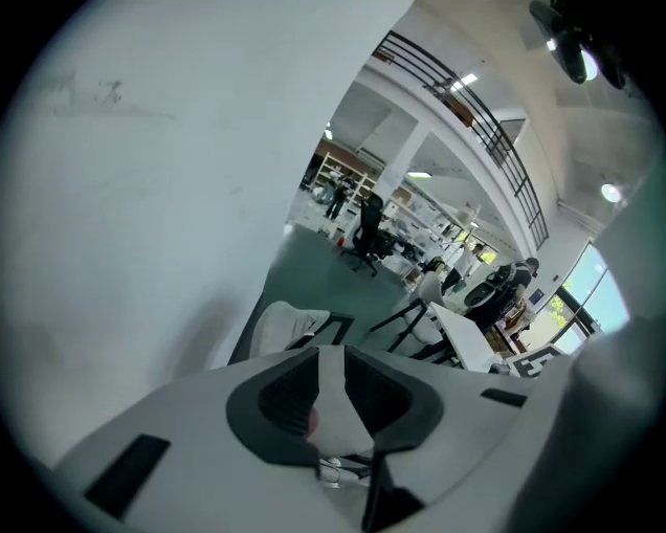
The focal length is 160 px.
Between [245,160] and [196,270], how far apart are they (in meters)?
0.18

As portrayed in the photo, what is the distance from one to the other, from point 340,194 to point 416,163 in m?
2.31

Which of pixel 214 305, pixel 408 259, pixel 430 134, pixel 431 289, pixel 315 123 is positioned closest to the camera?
pixel 214 305

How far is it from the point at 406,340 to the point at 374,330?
568 mm

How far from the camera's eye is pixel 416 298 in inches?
44.83

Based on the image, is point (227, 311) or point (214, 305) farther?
point (227, 311)

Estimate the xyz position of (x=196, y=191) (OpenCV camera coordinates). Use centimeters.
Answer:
(-14.8, -8.2, 13.0)

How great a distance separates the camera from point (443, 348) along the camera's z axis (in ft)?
2.53

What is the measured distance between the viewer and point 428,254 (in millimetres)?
2705

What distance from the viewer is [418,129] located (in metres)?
1.70

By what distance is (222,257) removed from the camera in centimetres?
26.7

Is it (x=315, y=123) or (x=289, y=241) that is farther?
(x=289, y=241)

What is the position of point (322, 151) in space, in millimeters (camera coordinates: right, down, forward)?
(-392, -4138, 4934)

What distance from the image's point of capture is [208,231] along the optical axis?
0.624 feet

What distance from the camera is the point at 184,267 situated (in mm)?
160

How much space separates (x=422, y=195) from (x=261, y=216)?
313.4 cm

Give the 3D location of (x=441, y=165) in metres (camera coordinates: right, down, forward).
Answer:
(2.559, -2.383, 2.940)

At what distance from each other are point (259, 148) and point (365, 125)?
4.53 m

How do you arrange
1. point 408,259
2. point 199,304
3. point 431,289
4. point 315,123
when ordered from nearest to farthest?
1. point 199,304
2. point 315,123
3. point 431,289
4. point 408,259

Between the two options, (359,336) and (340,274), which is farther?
(340,274)

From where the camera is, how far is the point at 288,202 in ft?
2.21

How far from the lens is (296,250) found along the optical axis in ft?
6.61

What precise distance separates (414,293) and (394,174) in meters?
1.84
